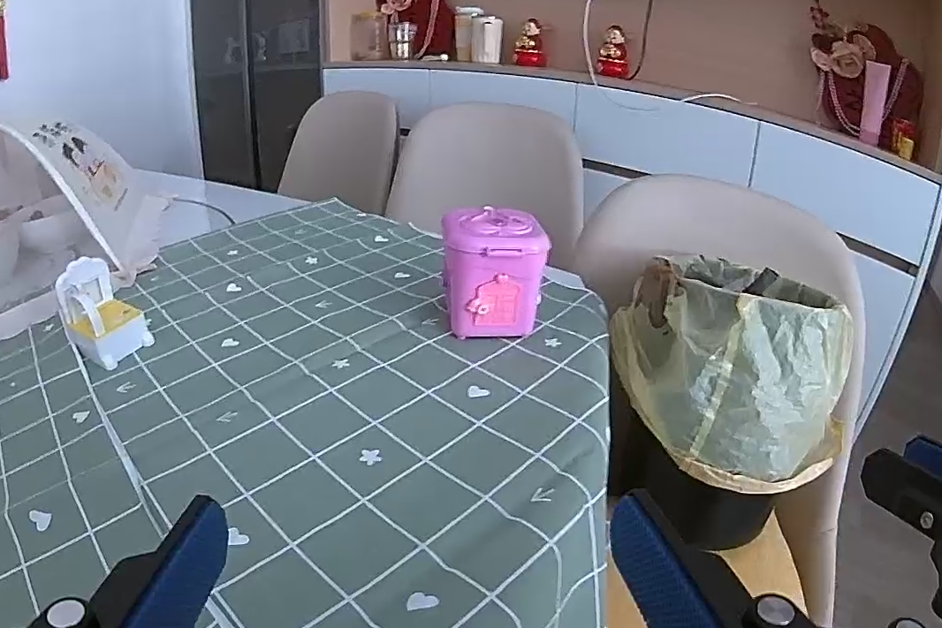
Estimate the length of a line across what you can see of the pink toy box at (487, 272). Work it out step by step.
Real size ~ 7.9 cm
Edge pixels: (444, 272), (543, 272)
Size in the image = 543 - 444 = 99 px
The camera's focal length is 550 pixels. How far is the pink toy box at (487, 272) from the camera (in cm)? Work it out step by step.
Distance = focal length * real size / size in the image = 550 * 7.9 / 99 = 43.9 cm
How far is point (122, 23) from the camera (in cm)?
160.1
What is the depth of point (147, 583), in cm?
7.6
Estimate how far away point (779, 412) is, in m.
0.383
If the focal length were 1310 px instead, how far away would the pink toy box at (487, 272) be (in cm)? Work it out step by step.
Distance = focal length * real size / size in the image = 1310 * 7.9 / 99 = 104.5 cm
